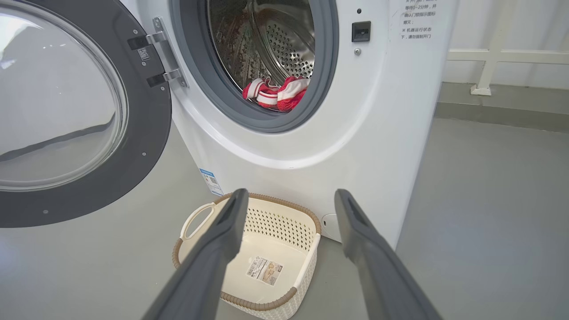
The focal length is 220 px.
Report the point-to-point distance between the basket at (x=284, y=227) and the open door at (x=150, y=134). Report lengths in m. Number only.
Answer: 0.372
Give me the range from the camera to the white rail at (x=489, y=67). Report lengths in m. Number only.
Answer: 0.769
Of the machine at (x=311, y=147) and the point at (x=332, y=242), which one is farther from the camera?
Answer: point at (x=332, y=242)
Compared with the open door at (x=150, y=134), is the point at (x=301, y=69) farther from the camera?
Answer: Yep
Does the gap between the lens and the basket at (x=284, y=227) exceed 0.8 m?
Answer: Nope
